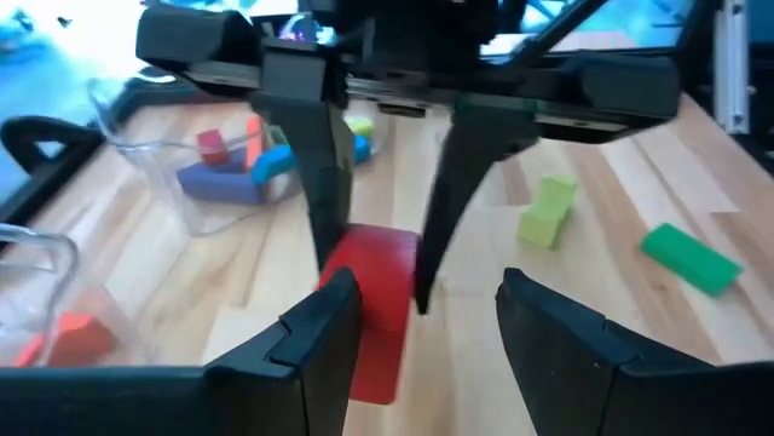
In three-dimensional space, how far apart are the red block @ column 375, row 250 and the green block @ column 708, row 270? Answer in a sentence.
I get 28.5 centimeters.

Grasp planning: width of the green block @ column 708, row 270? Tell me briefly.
Somewhere near 3.0 centimeters.

